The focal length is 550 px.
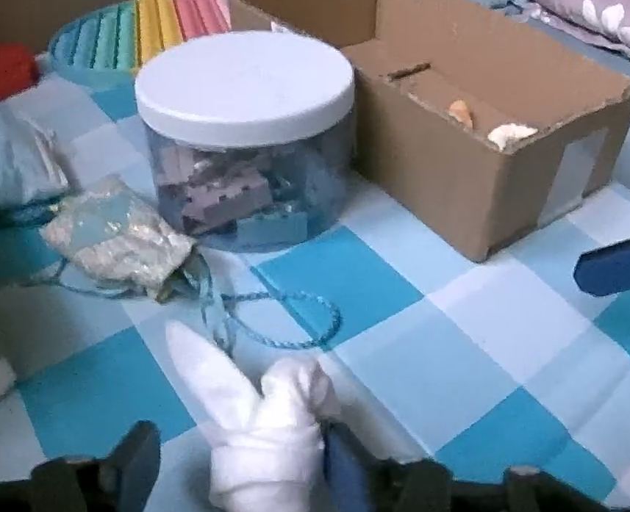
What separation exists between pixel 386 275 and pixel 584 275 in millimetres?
88

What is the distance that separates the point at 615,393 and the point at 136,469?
185 millimetres

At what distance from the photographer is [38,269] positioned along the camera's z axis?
0.235 m

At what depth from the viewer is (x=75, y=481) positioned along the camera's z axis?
84 mm

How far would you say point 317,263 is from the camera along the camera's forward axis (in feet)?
0.796

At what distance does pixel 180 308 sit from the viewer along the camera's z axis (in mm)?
221

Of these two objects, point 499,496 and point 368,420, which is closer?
point 499,496

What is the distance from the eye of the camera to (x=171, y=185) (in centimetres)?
23.4

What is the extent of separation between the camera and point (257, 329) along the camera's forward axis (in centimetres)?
21.4

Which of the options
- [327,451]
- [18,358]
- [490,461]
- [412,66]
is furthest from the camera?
[412,66]

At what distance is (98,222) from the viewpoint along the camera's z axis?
0.226 meters

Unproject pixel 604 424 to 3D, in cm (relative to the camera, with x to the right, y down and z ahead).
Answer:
(11.5, 6.2, 18.5)

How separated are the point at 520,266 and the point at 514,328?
0.041m

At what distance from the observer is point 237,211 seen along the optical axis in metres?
0.230

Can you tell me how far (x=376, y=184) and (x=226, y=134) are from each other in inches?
4.23

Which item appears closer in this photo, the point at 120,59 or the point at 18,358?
the point at 18,358

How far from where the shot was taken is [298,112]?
0.207 m

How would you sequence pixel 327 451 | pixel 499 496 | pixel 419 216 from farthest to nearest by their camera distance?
1. pixel 419 216
2. pixel 327 451
3. pixel 499 496

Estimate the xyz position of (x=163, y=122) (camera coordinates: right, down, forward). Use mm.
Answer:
(-59, -54, 208)

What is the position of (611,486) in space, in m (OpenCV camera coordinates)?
(0.111, 0.079, 0.165)

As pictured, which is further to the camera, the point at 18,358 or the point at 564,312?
the point at 564,312

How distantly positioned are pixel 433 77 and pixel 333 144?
0.185 m

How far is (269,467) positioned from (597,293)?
0.448ft
